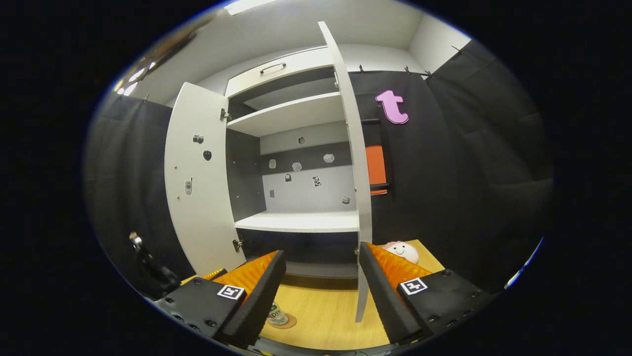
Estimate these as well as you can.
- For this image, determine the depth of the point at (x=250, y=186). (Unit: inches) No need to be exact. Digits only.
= 26
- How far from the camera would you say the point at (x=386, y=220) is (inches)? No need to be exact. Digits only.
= 32
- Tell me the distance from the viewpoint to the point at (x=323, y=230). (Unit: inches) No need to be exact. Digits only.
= 16
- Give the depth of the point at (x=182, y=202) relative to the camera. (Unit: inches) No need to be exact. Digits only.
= 12
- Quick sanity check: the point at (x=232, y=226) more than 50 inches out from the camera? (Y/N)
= N
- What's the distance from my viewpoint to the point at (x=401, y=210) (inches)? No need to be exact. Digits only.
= 30
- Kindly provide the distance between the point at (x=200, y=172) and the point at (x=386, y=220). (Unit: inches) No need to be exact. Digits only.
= 35
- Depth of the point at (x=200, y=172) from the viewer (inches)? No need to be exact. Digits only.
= 15
